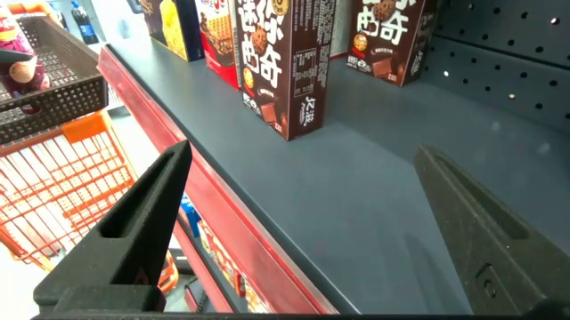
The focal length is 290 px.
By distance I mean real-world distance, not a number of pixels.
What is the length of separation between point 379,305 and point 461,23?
33.5 cm

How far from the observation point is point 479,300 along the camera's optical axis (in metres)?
0.083

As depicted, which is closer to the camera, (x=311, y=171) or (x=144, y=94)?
(x=311, y=171)

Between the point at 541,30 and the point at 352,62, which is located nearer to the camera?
the point at 541,30

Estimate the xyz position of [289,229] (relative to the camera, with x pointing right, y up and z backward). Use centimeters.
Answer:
(0.3, -5.1, -21.0)

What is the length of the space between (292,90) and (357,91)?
131 millimetres

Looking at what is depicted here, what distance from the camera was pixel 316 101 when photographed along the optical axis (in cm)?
26.8

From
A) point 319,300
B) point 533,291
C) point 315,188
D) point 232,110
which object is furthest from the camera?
point 232,110

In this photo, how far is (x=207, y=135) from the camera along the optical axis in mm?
291

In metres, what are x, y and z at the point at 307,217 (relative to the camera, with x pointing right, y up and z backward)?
(0.018, -0.044, -0.218)

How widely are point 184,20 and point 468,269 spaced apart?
0.417 meters

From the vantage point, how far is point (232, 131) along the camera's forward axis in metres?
0.295

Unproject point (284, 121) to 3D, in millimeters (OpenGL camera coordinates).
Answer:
(0, 35, -270)

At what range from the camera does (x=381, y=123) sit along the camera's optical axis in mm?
298

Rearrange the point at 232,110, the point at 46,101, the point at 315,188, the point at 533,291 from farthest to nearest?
the point at 46,101 → the point at 232,110 → the point at 315,188 → the point at 533,291

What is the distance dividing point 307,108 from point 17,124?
51.6cm

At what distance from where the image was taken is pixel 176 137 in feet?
0.994

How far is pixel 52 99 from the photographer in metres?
0.496

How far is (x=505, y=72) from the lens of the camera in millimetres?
323

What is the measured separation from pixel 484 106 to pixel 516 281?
30.9cm

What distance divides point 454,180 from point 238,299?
528 mm

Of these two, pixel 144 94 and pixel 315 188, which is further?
pixel 144 94

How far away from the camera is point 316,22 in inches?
8.62
